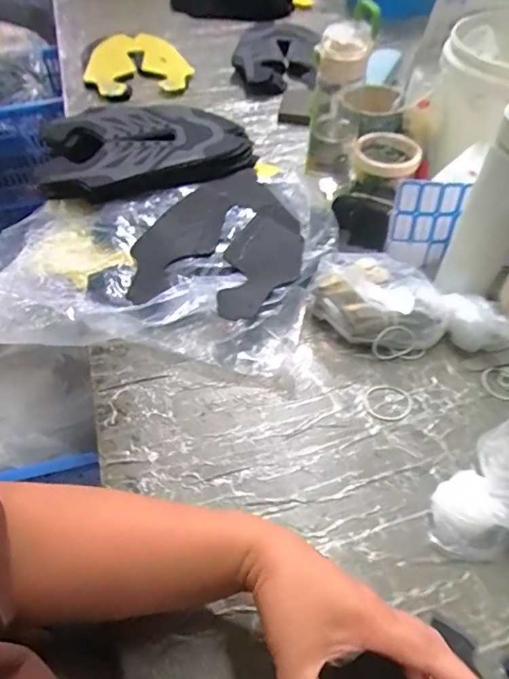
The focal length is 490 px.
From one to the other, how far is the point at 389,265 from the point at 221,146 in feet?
1.058

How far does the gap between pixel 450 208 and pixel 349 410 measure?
279 mm

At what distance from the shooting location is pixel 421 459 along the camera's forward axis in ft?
1.577

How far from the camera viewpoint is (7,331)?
0.546m

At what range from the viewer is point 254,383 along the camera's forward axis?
534 mm

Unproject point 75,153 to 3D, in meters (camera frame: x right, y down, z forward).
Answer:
(-0.275, -0.285, 0.754)

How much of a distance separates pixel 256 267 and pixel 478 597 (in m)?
0.401

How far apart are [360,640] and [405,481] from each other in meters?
0.197

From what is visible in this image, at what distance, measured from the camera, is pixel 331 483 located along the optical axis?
46.2cm

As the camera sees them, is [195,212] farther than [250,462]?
Yes

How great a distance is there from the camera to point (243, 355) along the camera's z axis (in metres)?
0.536

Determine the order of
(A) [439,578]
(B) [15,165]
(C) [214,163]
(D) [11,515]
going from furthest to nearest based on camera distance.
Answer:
1. (B) [15,165]
2. (C) [214,163]
3. (A) [439,578]
4. (D) [11,515]

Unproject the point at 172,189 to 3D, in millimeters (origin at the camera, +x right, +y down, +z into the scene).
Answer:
(-118, -215, 703)

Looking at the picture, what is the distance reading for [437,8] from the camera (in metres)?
0.679

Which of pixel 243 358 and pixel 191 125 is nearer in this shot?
pixel 243 358

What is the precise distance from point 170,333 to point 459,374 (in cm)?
33.0

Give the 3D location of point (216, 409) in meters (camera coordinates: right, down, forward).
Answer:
(-0.039, 0.073, 0.513)

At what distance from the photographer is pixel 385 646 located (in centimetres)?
28.9

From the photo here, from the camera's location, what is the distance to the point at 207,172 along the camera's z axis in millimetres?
721

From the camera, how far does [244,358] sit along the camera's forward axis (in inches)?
21.13

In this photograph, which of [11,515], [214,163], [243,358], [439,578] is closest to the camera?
[11,515]

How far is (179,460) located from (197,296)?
0.188 metres

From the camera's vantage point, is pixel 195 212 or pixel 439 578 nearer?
pixel 439 578
